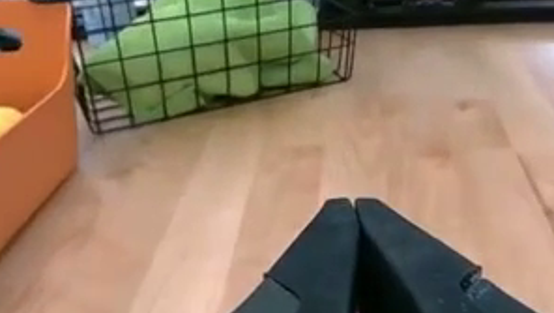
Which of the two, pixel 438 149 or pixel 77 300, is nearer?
pixel 77 300

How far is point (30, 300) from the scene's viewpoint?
1.147ft

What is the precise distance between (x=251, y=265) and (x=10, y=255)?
0.156 meters

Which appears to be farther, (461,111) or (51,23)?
(461,111)

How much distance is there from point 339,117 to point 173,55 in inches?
5.86

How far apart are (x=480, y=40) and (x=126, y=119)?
0.391 metres

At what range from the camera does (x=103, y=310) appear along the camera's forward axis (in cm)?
33.8

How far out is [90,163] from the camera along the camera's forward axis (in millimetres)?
485

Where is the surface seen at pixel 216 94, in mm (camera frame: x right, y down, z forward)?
(-54, -55, 543)

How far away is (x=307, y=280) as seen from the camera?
7.5 centimetres

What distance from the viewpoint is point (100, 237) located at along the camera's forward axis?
39.7cm

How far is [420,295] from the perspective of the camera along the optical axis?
0.232 ft

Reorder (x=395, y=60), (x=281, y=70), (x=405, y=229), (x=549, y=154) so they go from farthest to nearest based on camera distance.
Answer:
(x=395, y=60)
(x=281, y=70)
(x=549, y=154)
(x=405, y=229)

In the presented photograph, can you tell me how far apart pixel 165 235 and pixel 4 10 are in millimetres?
217

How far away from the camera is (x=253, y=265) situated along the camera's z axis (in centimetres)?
35.9

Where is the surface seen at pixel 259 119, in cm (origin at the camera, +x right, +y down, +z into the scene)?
(-1.5, -3.3, 53.2)

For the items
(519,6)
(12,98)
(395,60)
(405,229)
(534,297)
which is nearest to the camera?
(405,229)

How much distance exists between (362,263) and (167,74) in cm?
44.0

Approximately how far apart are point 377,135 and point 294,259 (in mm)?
412

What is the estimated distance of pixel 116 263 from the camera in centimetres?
37.2

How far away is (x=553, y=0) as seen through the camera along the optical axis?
2.312 ft

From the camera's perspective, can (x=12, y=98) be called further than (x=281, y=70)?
No

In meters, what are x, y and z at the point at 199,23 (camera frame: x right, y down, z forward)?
(-0.063, -0.109, 0.493)
